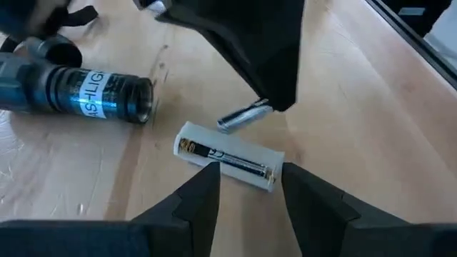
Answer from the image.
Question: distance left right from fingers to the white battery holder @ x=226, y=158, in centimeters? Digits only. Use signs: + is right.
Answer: -1.2

